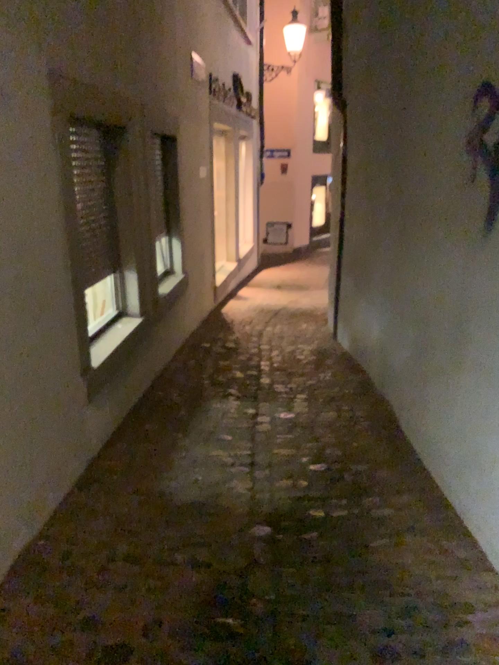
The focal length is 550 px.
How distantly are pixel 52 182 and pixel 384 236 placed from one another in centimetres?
223

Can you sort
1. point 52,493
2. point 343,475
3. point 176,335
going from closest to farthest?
point 52,493 < point 343,475 < point 176,335

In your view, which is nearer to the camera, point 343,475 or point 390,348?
point 343,475

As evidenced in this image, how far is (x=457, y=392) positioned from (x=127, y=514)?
1489 mm

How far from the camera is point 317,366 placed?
14.1 ft

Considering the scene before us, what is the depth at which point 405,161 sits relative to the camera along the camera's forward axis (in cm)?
316

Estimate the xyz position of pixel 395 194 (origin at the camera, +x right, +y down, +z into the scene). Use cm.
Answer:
(90, -80, 339)

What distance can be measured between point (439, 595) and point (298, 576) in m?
0.47

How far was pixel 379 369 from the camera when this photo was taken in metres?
3.83

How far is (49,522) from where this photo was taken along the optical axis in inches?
86.3

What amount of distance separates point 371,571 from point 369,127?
308 centimetres

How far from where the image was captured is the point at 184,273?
16.4 ft

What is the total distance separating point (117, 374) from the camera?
3.11 m

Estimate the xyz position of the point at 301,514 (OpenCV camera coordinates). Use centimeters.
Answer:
(22, 79, 231)

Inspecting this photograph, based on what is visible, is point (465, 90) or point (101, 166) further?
point (101, 166)

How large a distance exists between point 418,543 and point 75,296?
1.76 m

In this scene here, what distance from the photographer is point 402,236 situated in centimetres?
326

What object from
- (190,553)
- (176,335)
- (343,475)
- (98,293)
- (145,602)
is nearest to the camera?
(145,602)

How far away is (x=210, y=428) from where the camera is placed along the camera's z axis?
3174 millimetres

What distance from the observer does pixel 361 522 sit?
224 centimetres

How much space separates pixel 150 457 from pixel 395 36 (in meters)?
2.77

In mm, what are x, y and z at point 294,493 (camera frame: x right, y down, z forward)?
(202, 752, 2477)

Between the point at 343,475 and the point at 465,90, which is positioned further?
the point at 343,475
